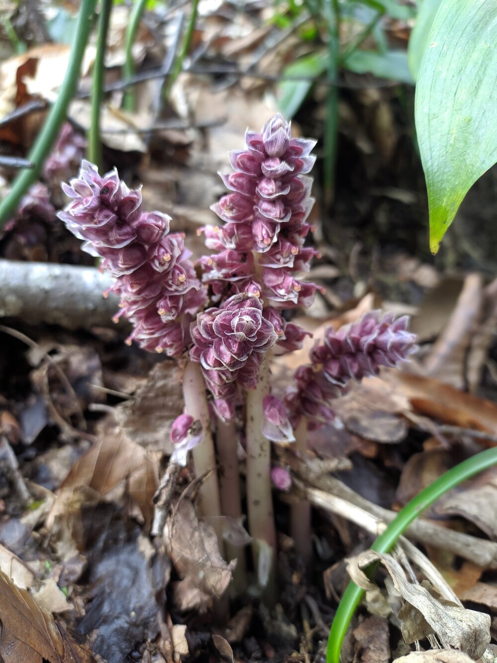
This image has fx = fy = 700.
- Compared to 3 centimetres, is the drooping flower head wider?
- no
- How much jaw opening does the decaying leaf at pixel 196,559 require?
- approx. 2.0 centimetres
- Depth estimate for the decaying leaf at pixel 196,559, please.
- approx. 22.3 centimetres
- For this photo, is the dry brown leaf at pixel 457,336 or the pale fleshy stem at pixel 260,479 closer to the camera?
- the pale fleshy stem
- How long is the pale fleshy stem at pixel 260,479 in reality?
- approx. 8.4 centimetres
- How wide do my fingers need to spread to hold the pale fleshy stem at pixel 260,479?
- approx. 0.7 centimetres
